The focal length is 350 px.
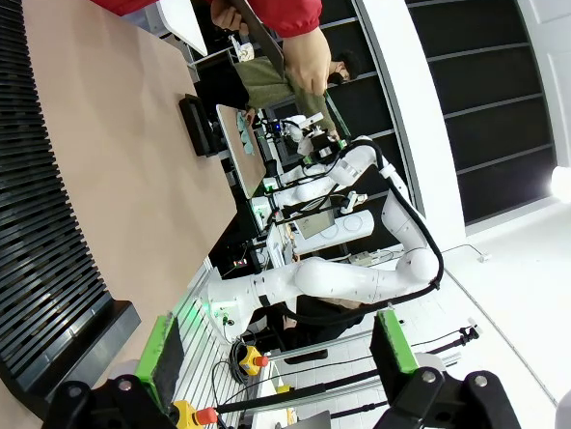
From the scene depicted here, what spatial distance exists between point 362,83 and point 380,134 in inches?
30.45

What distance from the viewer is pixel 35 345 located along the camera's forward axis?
22.7 cm

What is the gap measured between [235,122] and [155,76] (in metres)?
1.55

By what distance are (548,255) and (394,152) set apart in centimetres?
262.4

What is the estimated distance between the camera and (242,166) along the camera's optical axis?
2146 millimetres

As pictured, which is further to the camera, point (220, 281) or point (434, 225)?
point (434, 225)

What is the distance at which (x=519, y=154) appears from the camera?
4.69 meters

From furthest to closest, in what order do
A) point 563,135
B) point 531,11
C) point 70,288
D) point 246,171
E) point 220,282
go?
point 563,135 > point 531,11 > point 246,171 > point 220,282 > point 70,288

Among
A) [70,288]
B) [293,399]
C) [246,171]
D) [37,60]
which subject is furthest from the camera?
[246,171]

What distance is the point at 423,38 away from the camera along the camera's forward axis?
4.25 meters

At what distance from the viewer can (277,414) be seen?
123.1 cm

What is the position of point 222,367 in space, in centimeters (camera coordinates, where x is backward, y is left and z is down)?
(-97.8, 19.0, 46.2)

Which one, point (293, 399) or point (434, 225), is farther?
point (434, 225)

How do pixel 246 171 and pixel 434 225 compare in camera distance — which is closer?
pixel 246 171

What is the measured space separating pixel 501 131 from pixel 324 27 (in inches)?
121.37

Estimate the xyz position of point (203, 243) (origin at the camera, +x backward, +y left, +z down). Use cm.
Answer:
(-78.2, 18.8, 6.5)

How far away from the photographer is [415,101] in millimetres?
4419

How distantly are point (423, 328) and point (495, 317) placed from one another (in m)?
0.80

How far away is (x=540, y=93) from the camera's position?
437.6cm

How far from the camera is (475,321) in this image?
3190mm

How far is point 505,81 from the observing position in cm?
437.3

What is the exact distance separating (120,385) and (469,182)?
558.1 cm

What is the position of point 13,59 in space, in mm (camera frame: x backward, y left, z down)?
(-269, 293, -170)
